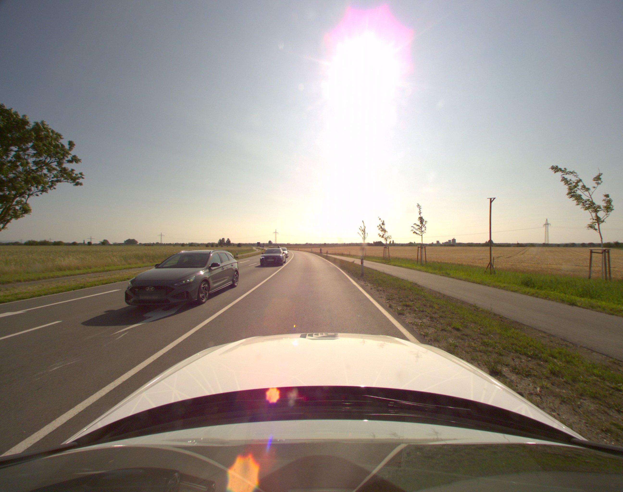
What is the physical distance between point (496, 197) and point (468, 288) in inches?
305

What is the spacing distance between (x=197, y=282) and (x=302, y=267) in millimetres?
10928

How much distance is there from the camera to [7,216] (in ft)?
44.3

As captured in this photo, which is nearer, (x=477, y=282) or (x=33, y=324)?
(x=33, y=324)

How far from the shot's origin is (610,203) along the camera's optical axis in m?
11.2

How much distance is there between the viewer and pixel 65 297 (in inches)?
308

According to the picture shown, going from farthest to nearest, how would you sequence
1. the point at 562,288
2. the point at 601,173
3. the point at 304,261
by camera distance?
the point at 304,261 → the point at 601,173 → the point at 562,288

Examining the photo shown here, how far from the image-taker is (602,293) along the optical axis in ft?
25.2

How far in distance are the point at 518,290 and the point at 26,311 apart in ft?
50.9

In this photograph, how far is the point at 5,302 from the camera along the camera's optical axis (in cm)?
747

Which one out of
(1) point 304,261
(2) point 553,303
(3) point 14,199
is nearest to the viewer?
(2) point 553,303

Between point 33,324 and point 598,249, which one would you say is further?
point 598,249

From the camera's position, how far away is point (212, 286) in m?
7.01

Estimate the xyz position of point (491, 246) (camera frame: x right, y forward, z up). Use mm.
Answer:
(10269, 13635, -94)

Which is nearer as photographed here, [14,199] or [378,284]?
[378,284]

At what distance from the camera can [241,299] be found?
679 centimetres

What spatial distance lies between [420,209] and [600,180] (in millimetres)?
10745

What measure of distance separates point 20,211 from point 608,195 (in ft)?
108

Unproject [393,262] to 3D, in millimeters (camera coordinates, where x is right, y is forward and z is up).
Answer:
(8520, 25517, -1926)

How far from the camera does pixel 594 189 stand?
38.9 feet

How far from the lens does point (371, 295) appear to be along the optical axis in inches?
277

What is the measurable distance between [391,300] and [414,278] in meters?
6.26

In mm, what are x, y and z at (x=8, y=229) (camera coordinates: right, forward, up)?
(-18429, 13973, 883)
